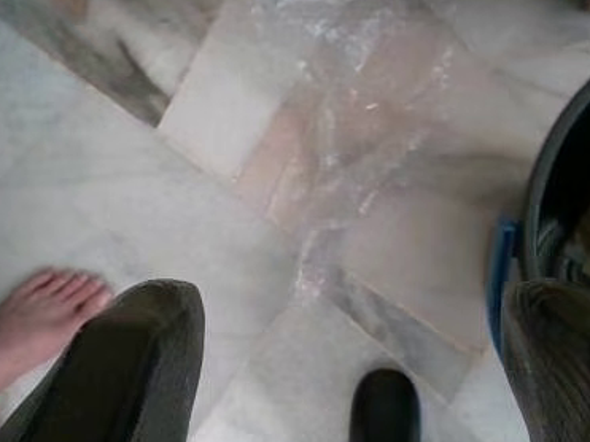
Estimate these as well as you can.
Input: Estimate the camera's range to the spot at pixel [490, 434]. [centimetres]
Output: The camera is 63.1 centimetres from the spot at pixel [490, 434].
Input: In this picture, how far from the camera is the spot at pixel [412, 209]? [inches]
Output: 26.5 inches, roughly.
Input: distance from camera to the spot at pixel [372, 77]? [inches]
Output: 27.3 inches.
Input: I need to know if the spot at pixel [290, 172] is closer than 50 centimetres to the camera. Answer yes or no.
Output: no
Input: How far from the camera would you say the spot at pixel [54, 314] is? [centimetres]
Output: It's about 67.8 centimetres away.
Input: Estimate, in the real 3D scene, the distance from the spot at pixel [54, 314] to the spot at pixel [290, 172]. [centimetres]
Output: They're about 29.2 centimetres apart.
